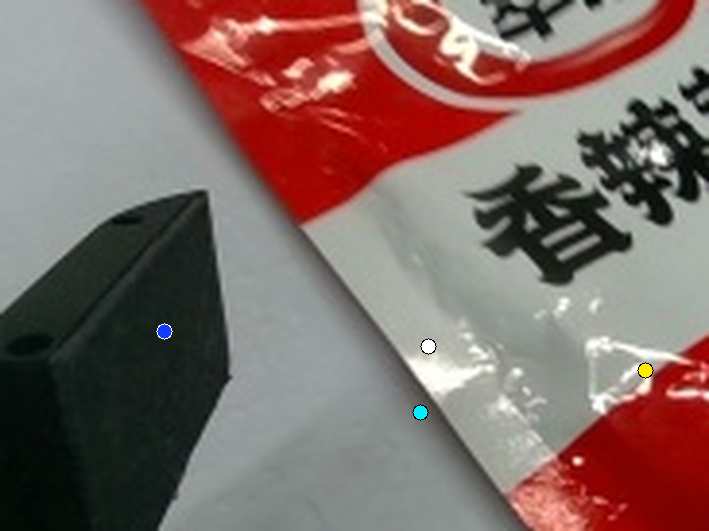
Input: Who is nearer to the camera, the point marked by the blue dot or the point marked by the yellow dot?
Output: The point marked by the blue dot.
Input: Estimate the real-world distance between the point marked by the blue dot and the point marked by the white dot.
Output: 5.9 cm.
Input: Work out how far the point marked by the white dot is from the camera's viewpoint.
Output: 14.1 cm.
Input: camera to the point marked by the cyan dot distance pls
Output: 14.0 cm.
